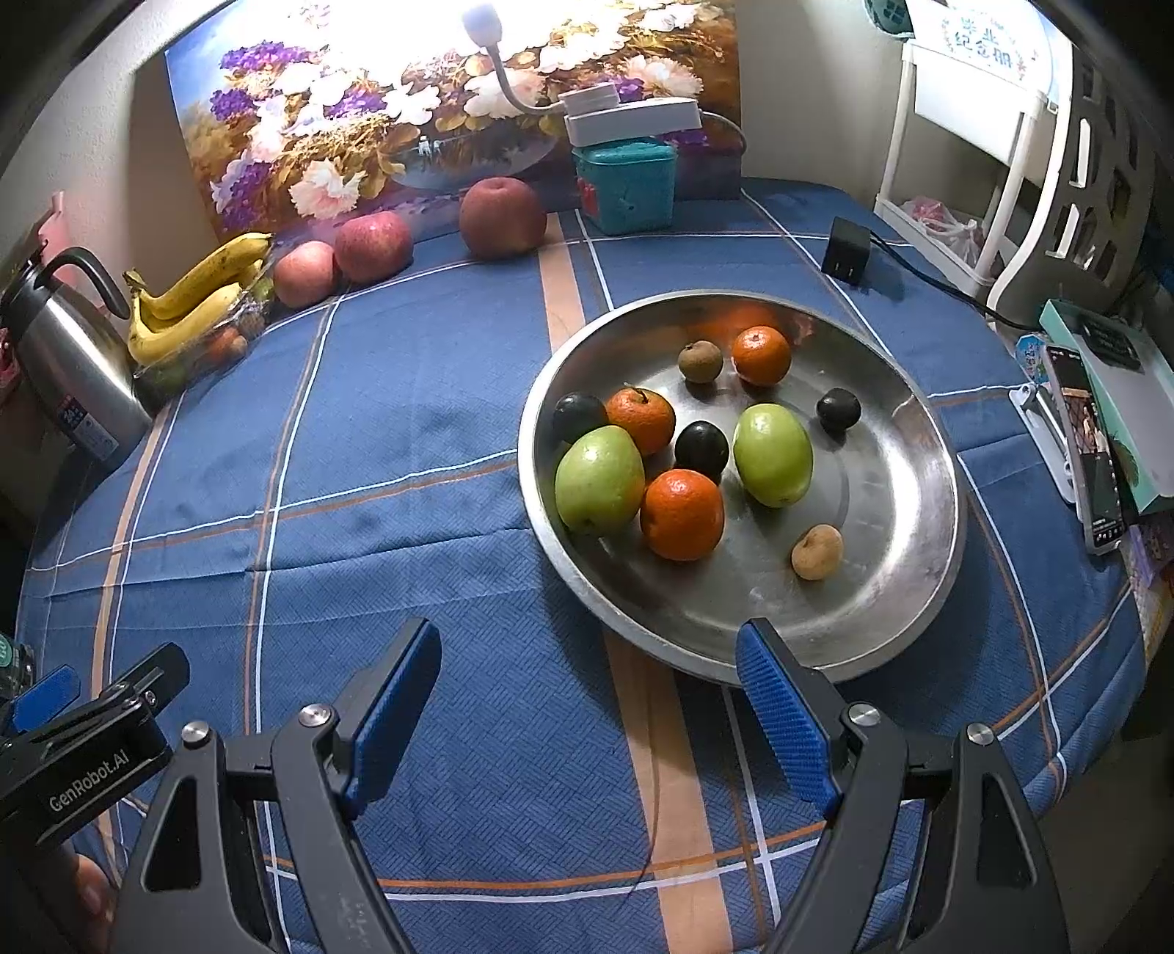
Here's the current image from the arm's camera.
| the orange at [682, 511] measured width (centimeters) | 4 |
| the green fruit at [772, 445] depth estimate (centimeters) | 19 |
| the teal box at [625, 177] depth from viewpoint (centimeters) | 31 |
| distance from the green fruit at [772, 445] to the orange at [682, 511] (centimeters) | 6 |
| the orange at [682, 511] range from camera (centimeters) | 18 |
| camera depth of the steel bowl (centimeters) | 21 |
